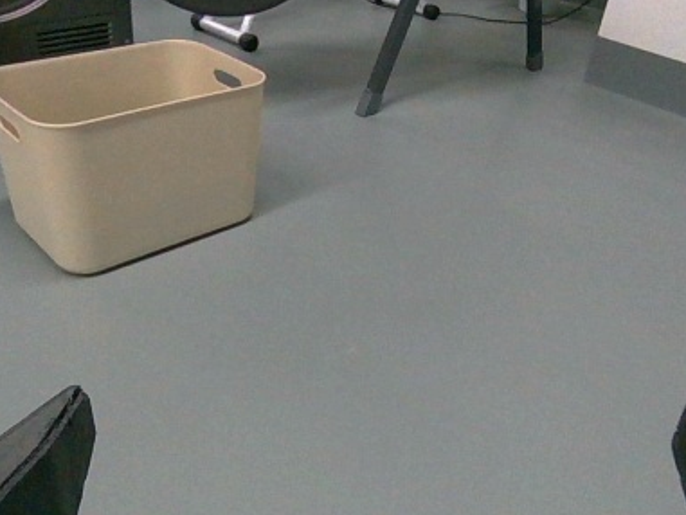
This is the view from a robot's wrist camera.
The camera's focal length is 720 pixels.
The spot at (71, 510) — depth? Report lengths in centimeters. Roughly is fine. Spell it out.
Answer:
Nine centimetres
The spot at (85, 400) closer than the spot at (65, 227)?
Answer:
Yes
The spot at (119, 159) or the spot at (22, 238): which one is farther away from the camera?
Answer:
The spot at (22, 238)
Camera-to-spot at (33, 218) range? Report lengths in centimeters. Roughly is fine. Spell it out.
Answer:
One hundred four centimetres
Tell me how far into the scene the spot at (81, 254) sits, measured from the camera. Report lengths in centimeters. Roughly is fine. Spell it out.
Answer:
One hundred one centimetres
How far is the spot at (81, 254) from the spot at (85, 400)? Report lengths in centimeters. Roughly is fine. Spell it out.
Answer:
Ninety-seven centimetres
